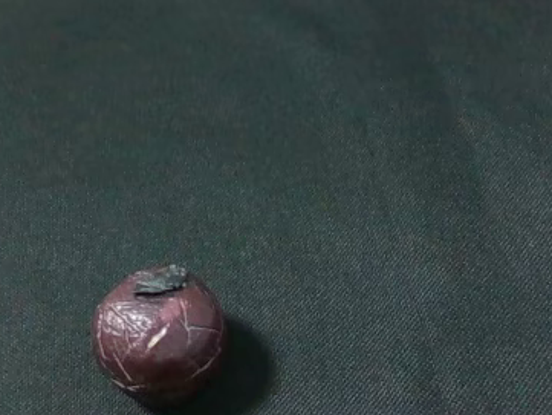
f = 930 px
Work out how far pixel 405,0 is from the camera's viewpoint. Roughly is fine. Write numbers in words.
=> sixty-one centimetres
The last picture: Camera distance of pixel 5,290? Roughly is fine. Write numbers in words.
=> forty-seven centimetres
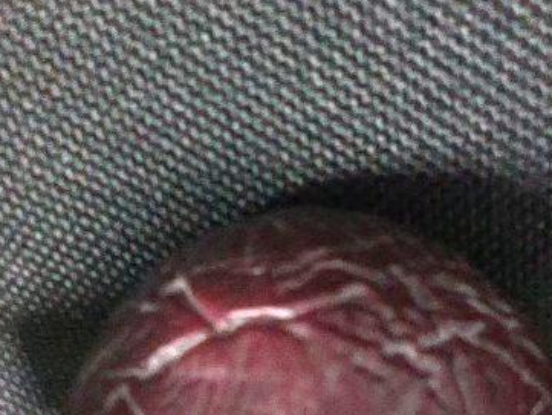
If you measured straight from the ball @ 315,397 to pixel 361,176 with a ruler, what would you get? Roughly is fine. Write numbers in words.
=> four centimetres
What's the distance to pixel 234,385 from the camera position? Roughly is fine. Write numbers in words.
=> eight centimetres
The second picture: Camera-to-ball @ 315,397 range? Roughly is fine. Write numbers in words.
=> eight centimetres
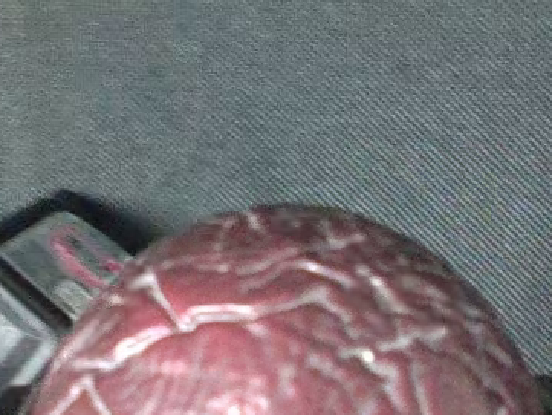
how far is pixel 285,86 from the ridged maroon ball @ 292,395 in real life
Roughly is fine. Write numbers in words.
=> twenty-two centimetres
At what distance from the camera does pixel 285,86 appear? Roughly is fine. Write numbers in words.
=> thirty centimetres
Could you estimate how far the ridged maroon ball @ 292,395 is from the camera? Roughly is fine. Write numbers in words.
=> eight centimetres
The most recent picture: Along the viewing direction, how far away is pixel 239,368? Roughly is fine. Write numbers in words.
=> eight centimetres
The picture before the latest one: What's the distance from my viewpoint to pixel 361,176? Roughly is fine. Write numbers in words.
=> twelve centimetres
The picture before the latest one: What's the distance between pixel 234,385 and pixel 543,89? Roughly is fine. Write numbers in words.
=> five centimetres
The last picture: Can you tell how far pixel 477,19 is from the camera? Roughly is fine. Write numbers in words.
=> twenty-nine centimetres
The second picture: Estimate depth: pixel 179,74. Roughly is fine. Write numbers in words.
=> eleven centimetres
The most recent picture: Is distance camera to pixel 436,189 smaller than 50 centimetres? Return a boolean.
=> true
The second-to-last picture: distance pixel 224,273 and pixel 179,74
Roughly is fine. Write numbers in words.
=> three centimetres
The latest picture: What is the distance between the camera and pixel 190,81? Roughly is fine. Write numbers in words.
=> thirty centimetres
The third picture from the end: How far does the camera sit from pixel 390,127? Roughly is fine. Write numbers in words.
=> fifty-three centimetres
